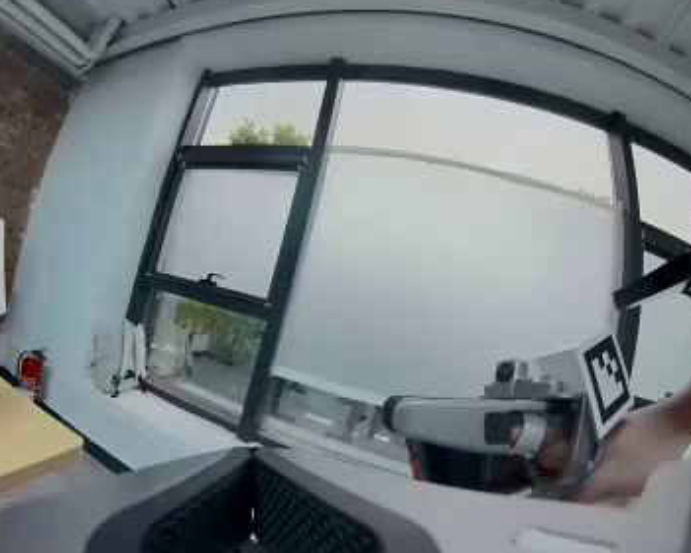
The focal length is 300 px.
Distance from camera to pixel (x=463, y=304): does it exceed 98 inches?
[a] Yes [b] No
b

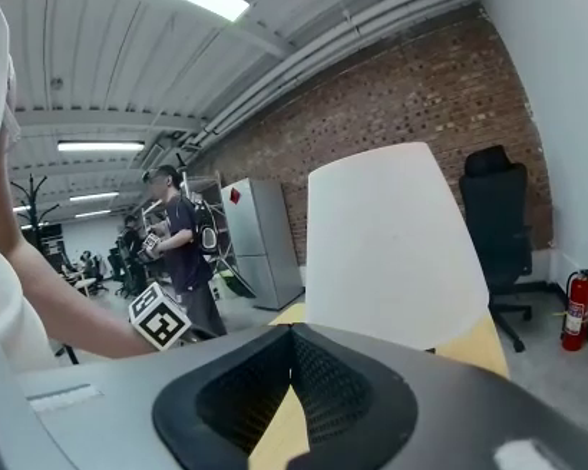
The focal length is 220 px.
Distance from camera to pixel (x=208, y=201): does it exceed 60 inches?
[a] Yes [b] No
a

